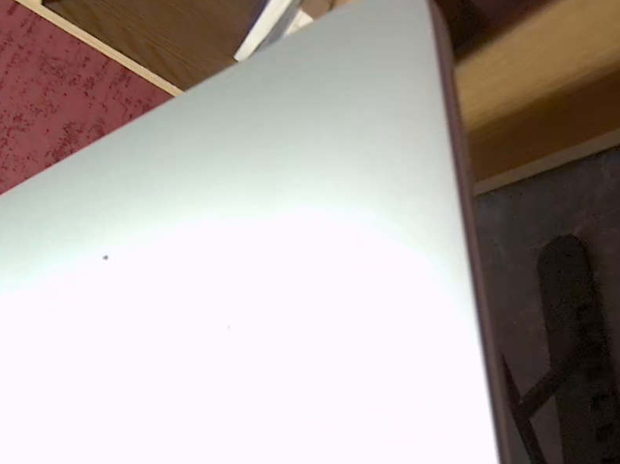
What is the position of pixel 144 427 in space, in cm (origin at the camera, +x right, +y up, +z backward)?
(-4.0, -4.5, -12.6)

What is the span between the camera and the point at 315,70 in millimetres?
111

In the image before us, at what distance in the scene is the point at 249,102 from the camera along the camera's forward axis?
0.398ft

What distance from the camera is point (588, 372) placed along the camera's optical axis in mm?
255

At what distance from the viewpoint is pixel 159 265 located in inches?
5.18

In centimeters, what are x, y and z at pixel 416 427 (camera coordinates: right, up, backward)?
(1.8, -3.0, -8.6)

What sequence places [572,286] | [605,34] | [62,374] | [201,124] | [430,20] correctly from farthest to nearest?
[605,34] > [572,286] > [62,374] > [201,124] > [430,20]

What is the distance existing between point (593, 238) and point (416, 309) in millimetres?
250

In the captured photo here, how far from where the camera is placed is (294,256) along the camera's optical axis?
0.348 feet

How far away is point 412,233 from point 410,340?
0.68 inches

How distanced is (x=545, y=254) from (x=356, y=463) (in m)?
0.257

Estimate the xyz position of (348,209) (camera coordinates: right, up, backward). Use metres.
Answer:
(0.007, 0.004, -0.100)

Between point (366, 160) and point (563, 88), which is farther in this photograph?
point (563, 88)

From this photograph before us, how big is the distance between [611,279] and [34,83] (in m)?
0.828

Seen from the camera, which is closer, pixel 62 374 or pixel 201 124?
pixel 201 124

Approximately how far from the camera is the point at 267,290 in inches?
4.30

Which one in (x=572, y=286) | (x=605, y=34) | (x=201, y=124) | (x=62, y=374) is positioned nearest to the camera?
(x=201, y=124)

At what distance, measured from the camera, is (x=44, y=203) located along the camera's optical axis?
0.170 m

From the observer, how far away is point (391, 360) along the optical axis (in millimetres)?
90

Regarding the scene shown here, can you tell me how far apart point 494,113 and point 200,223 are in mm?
320

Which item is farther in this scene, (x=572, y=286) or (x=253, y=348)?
(x=572, y=286)

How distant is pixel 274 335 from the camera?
10.6 cm

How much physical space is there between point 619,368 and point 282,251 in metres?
0.218
